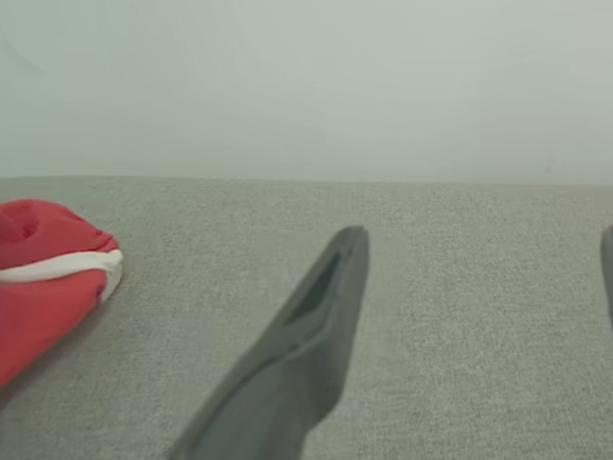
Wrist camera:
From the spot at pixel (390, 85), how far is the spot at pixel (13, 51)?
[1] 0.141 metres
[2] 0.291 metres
2
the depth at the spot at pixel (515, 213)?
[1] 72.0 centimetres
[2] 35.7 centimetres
2
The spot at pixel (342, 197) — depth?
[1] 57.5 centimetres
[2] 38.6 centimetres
2
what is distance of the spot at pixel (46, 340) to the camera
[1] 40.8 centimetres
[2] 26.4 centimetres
2
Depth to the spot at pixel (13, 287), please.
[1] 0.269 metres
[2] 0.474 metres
1
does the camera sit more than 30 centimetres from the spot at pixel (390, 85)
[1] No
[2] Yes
2
